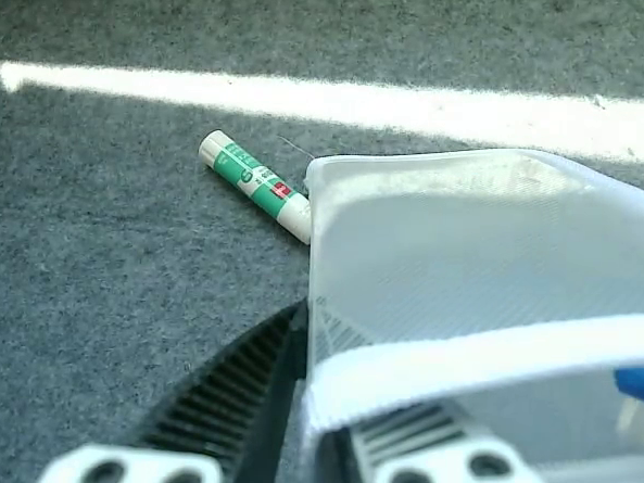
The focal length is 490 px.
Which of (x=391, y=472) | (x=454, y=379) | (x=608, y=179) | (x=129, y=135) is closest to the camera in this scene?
(x=391, y=472)

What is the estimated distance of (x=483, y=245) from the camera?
8.13 inches

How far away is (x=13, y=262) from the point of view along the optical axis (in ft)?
0.93

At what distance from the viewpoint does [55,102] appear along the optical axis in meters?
0.30

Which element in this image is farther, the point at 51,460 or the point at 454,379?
the point at 51,460

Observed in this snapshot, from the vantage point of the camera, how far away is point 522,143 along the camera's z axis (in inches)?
10.97

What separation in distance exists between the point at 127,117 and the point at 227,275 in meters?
0.11

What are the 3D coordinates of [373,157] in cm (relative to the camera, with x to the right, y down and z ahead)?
(2.9, -4.7, 27.7)

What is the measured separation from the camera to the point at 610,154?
27.5 cm

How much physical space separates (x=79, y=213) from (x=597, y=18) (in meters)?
0.32

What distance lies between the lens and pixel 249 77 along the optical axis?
294mm

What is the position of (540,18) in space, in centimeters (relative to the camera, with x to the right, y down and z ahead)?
(12.9, -13.2, 29.2)

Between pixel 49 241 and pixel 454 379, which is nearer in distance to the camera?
pixel 454 379

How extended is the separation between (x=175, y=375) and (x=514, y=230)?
0.613 feet

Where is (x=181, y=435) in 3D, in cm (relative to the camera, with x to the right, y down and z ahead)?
(-2.4, 3.4, 8.6)

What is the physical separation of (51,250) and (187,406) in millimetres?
230

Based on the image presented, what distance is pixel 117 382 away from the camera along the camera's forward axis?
267mm

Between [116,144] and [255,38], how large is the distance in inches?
4.13

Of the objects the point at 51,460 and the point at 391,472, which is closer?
the point at 391,472

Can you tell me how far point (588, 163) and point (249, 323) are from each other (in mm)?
208

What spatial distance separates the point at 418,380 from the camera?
9.3 centimetres

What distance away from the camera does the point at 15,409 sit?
267mm

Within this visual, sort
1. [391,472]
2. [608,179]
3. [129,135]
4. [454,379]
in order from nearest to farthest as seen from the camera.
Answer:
[391,472]
[454,379]
[608,179]
[129,135]
